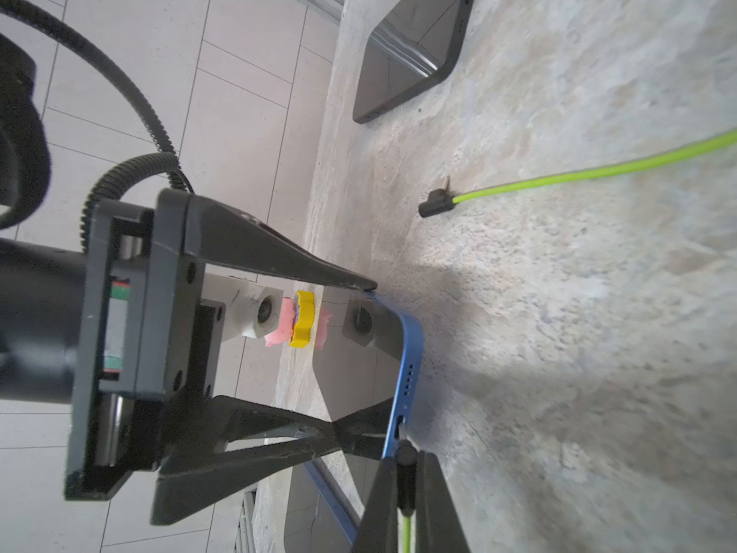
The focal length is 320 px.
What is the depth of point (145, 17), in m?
0.41
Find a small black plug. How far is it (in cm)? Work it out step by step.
Position in the image: (438, 203)
Edge pixels: (418, 207), (453, 196)
Apparent span = √((453 - 418)² + (207 - 196)²) = 37 px
Real span ≈ 1.8 cm
Distance from the camera = focal length × real span / apparent span = 320 × 1.8 / 37 = 15.6 cm
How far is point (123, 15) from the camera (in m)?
0.40
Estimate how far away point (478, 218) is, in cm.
13.7
